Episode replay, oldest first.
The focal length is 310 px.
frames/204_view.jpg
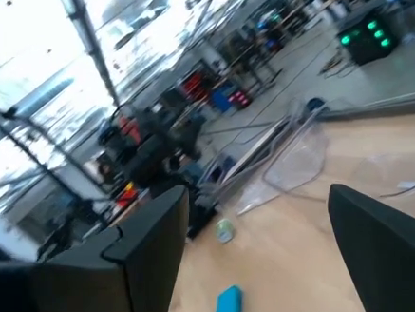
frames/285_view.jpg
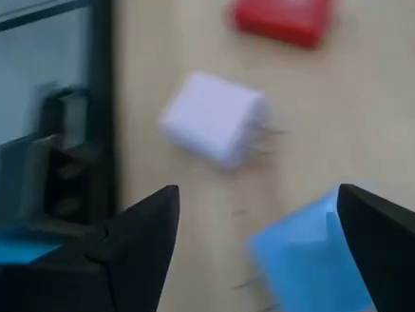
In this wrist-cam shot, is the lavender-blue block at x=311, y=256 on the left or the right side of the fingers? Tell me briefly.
Right, as far as I can tell.

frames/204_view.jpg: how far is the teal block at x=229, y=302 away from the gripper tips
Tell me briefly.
Close to 0.362 metres.

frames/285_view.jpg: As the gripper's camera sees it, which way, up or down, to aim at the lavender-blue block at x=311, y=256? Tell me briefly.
Camera frame says down.

